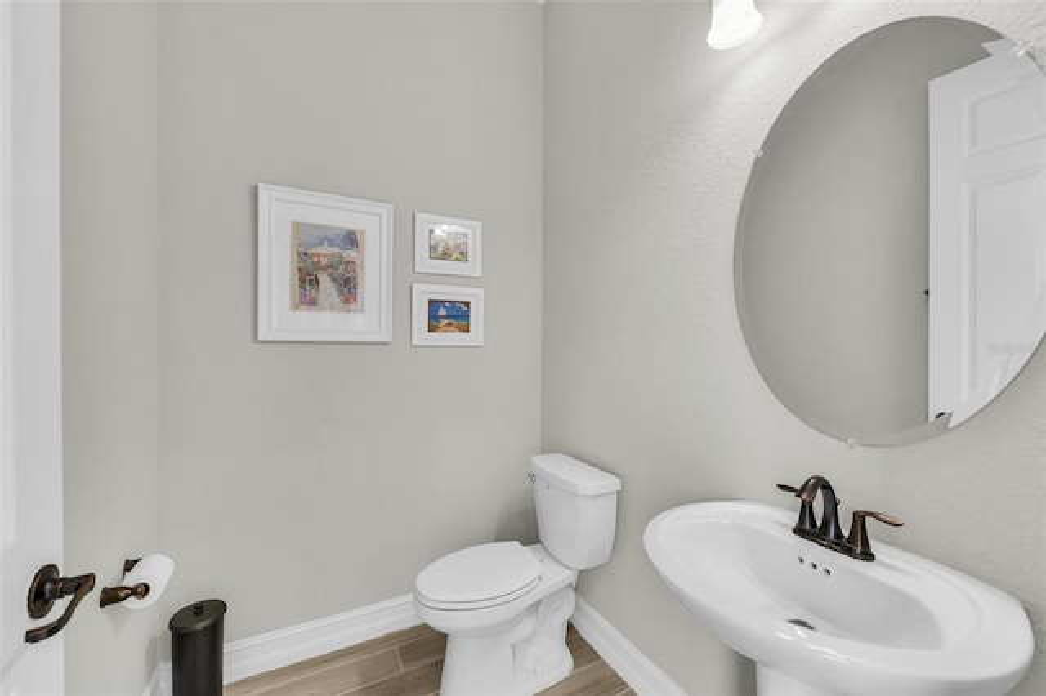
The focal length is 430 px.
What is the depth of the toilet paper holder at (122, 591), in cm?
71.7
